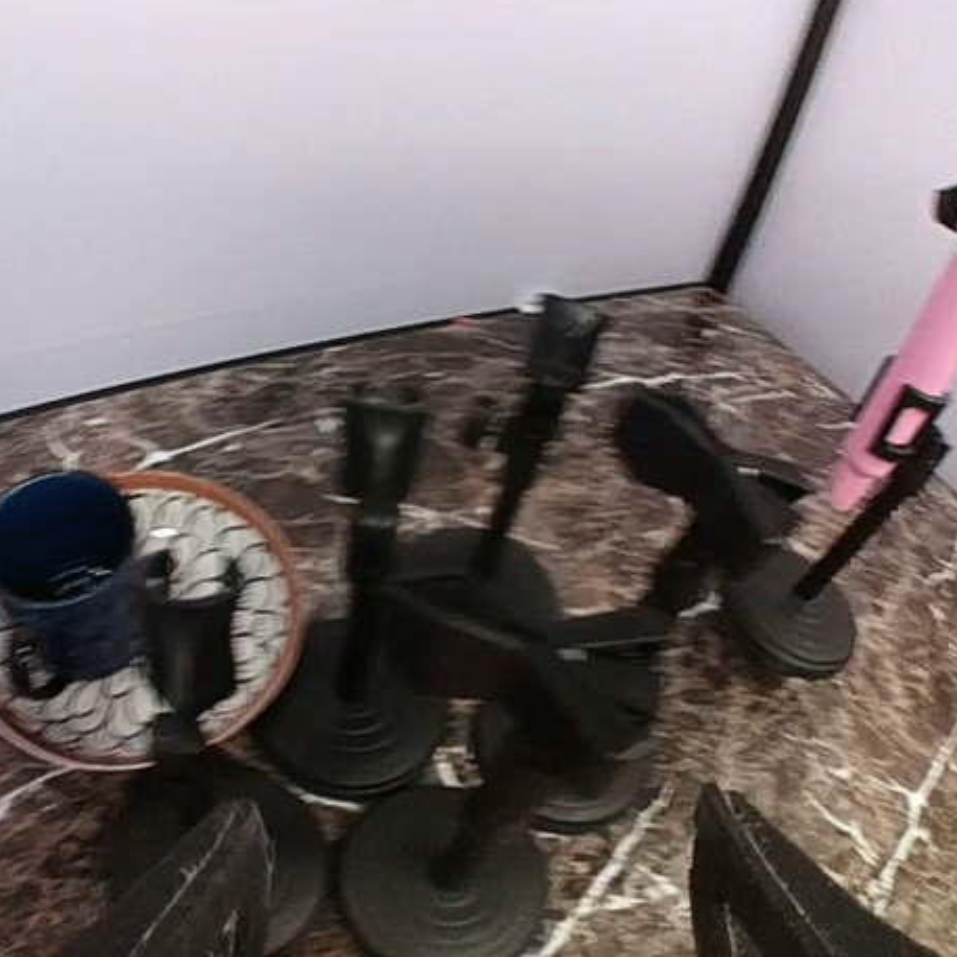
In centimetres, how far is the dark blue cup from the fingertips along x, y and z, given camera axes x right, y down, z forward? Positive values mean it lies in that axis's positive direction from the fingertips. -> (-23.3, 1.4, 27.7)
